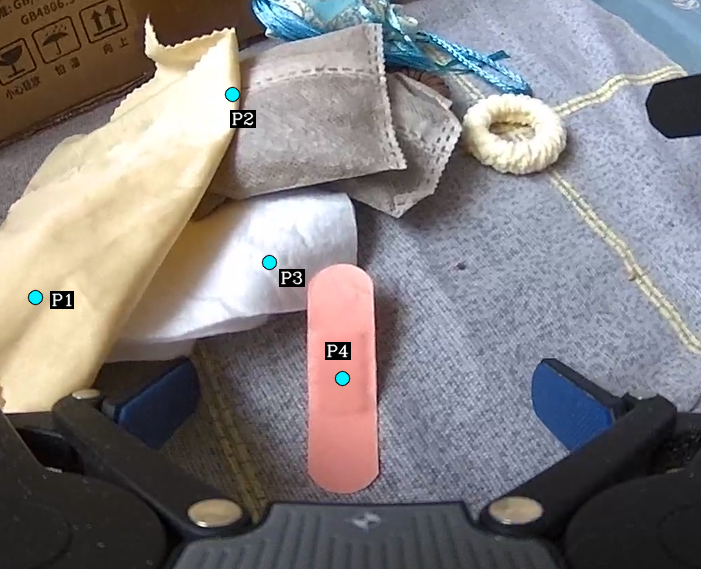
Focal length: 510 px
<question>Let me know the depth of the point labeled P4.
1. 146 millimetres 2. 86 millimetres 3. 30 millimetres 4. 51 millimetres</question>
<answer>1.</answer>
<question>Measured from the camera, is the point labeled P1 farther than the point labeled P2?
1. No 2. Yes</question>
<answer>1.</answer>
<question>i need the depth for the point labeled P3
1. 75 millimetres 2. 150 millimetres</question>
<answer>2.</answer>
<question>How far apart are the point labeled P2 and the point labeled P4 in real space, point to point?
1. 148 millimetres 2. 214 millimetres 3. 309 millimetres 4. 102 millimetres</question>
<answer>4.</answer>
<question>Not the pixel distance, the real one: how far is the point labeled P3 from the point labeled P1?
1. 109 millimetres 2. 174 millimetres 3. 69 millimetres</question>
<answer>3.</answer>
